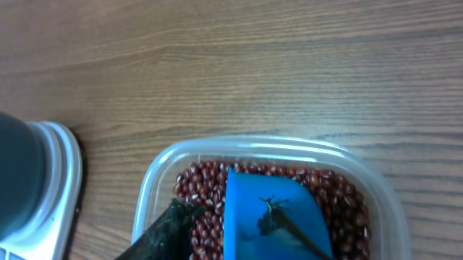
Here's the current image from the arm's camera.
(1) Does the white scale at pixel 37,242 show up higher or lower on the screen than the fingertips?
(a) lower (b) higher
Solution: (a) lower
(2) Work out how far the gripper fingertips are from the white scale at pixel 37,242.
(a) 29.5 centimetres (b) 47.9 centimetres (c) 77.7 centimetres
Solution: (a) 29.5 centimetres
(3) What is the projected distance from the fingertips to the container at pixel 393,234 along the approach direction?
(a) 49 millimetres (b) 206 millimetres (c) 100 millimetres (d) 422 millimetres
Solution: (a) 49 millimetres
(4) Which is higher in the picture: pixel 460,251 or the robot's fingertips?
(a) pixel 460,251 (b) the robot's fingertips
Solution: (b) the robot's fingertips
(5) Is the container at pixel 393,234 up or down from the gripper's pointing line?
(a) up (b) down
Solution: (b) down
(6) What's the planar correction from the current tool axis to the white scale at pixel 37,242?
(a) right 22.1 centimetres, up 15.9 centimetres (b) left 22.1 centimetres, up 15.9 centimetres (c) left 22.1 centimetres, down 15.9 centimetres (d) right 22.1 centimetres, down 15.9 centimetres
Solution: (c) left 22.1 centimetres, down 15.9 centimetres
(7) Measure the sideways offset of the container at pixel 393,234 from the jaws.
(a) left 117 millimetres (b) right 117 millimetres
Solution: (b) right 117 millimetres
